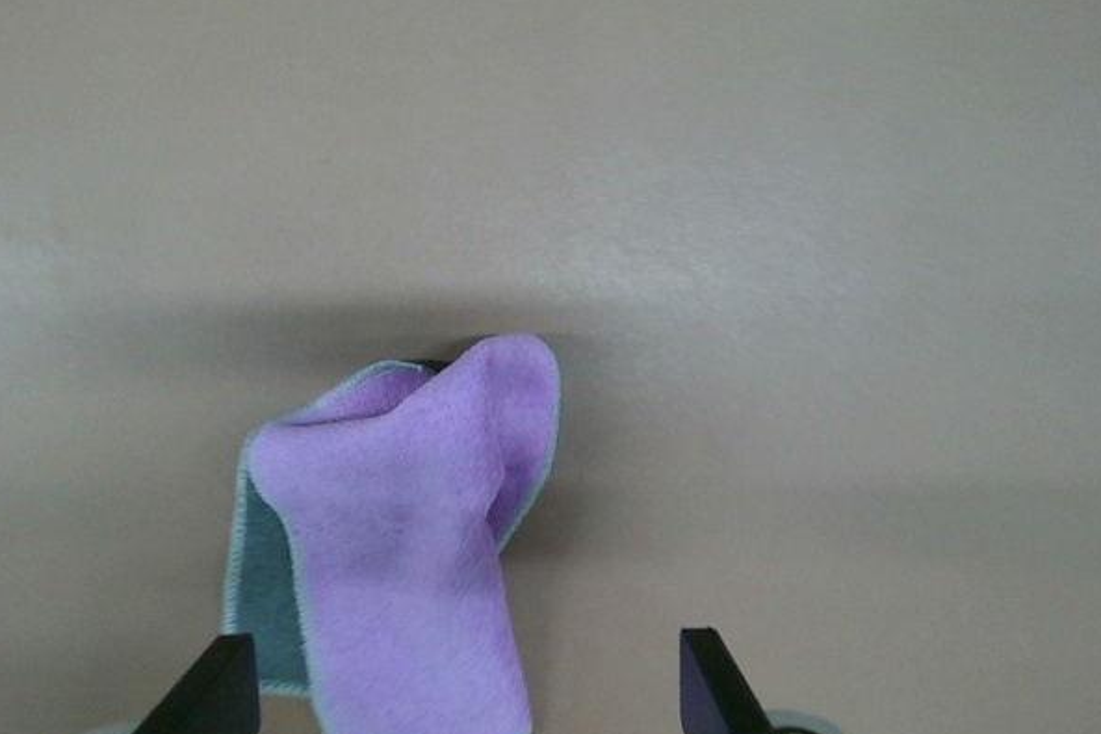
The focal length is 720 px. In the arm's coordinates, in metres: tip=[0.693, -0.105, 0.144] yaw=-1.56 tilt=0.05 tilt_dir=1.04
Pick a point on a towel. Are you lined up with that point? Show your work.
Towel: at (413, 545)
Where the gripper would land: (504, 495)
Offset right in the picture ≈ -0.037 m
Offset up in the picture ≈ -0.020 m
Picture right, in the arm's axes = (cos(yaw), sin(yaw)) = (cos(-1.56), sin(-1.56)) = (0.011, -1.000)
Picture up, in the arm's axes = (-sin(yaw), cos(yaw)) = (1.000, 0.011)
Move = offset right * picture right + offset up * picture up = -0.037 * (0.011, -1.000) + (-0.020) * (1.000, 0.011) = (-0.020, 0.037) m
Target = tip + move = (0.693, -0.105) + (-0.020, 0.037) = (0.673, -0.068) m
Length of the move = sqrt((-0.020)^2 + 0.037^2) = 0.042 m
Lined up (within 0.02 m)? 0.042 >= 0.02, so no
